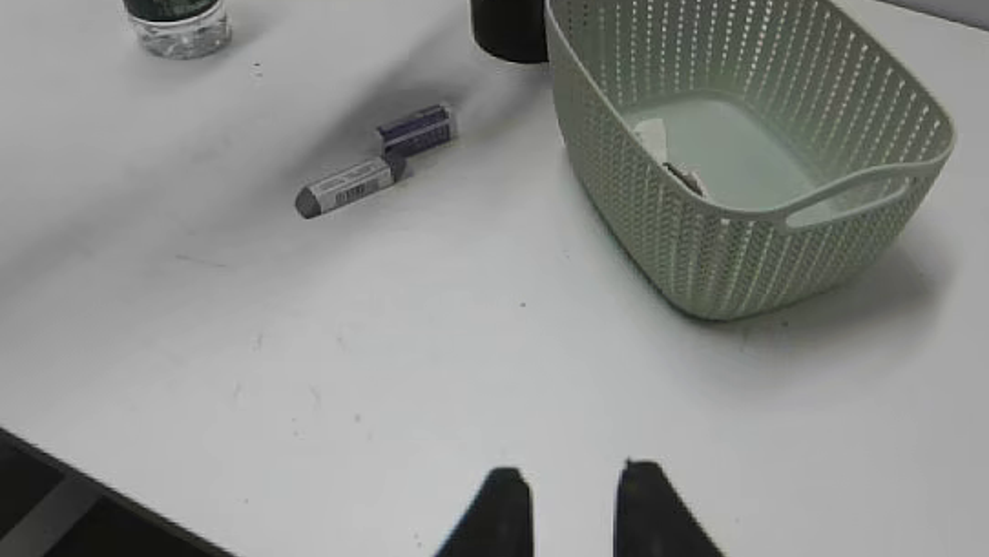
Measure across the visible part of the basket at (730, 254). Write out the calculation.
Real size ≈ 17.2 cm
Edge pixels: (602, 221), (840, 10)
Size in the image = √((840 − 602)² + (221 − 10)²) = 318 px
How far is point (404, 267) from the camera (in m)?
0.470
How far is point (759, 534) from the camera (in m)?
0.378
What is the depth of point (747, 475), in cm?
39.6
